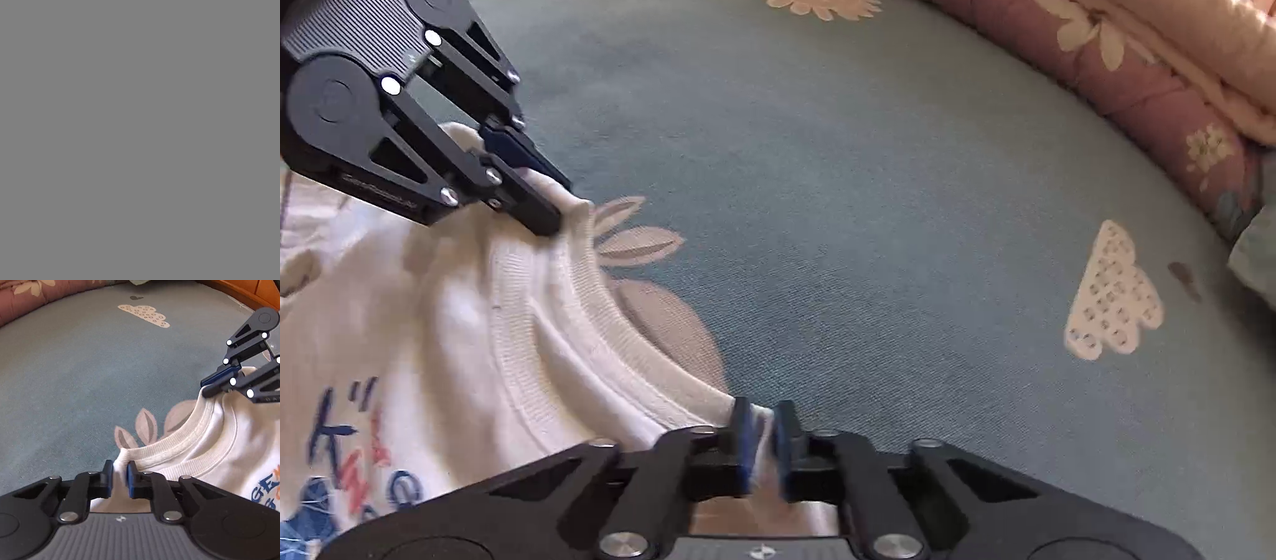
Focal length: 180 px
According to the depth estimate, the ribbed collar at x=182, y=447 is 17.4 cm from the camera.
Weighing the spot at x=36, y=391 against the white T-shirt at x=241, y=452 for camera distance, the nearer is the white T-shirt at x=241, y=452.
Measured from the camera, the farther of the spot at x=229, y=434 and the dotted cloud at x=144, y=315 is the dotted cloud at x=144, y=315.
